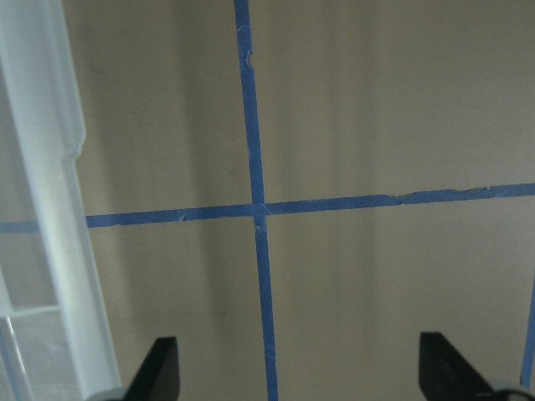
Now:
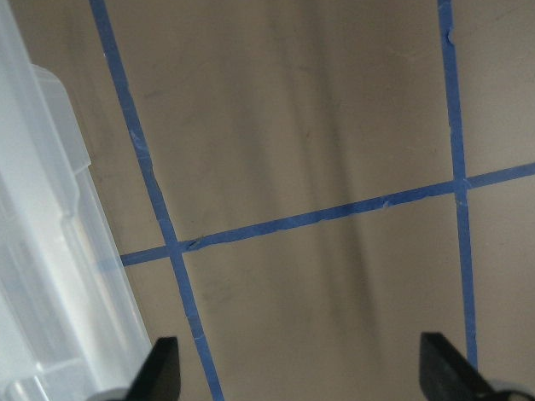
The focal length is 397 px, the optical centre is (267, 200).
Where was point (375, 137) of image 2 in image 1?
[171, 150]
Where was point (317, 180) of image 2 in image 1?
[112, 183]
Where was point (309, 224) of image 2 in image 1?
[103, 226]
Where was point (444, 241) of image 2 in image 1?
[242, 264]
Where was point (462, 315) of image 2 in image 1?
[260, 339]
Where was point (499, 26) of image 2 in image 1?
[300, 56]
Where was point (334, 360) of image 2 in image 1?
[129, 365]
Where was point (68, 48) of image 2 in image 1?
out of view
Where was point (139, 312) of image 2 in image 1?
out of view
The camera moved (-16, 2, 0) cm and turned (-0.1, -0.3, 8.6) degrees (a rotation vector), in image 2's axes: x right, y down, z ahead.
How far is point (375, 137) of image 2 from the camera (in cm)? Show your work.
In image 1: (171, 150)
Lens distortion: small
Corrected for the turn = (171, 150) rotated by (0.1, 0.3, -8.6) degrees = (167, 164)
Disparity in x = 167 - 375 = -208 px
Pixels from centre = 167 - 267 = -100 px
Depth = (focal length * move right - pixels from centre * move ahead) / disparity = (397 * (-16) - (-100) * 0) / (-208) = (-6352 - 0) / (-208) = -6352 / (-208) = 30.5 cm
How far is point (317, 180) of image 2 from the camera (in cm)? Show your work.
In image 1: (112, 183)
Lens distortion: small
Corrected for the turn = (112, 183) rotated by (0.1, 0.3, -8.6) degrees = (114, 206)
Disparity in x = 114 - 317 = -203 px
Pixels from centre = 114 - 267 = -153 px
Depth = (focal length * move right - pixels from centre * move ahead) / disparity = (397 * (-16) - (-153) * 0) / (-203) = (-6352 - 0) / (-203) = -6352 / (-203) = 31.3 cm
